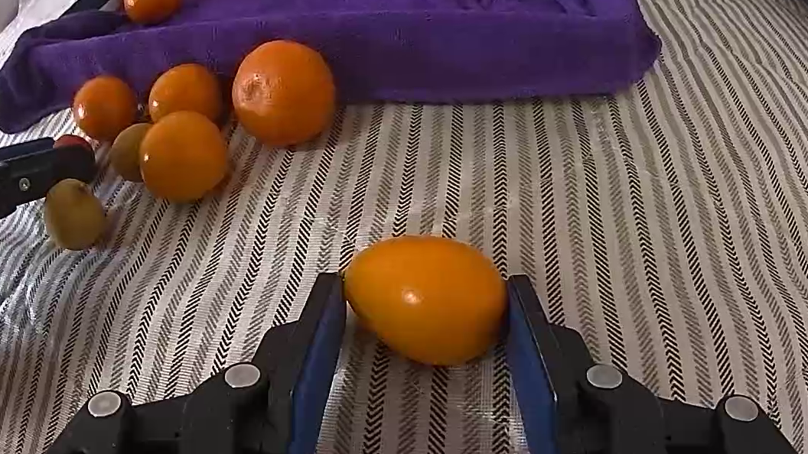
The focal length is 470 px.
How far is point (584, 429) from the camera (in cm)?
6.3
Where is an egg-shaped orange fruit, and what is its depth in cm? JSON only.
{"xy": [425, 300], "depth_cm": 9.9}
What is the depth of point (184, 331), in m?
0.128
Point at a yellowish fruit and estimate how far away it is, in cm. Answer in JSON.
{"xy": [73, 214], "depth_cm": 14.3}
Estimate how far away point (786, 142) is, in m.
0.158
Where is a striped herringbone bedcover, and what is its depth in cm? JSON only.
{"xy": [682, 228], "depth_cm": 13.9}
